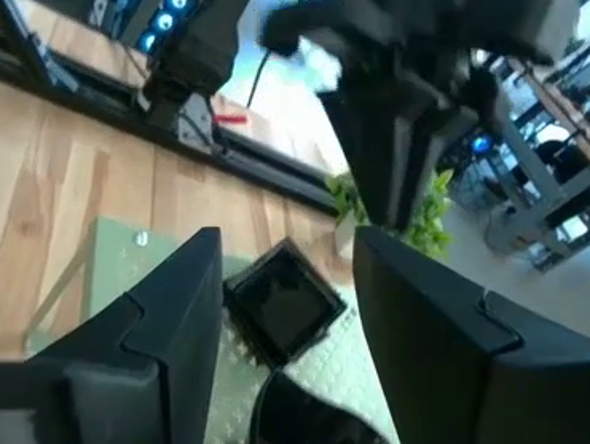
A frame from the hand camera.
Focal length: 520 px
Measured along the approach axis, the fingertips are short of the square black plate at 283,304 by 0.181m.
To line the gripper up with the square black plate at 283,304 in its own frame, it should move 0.009m to the right and 0.139m down.
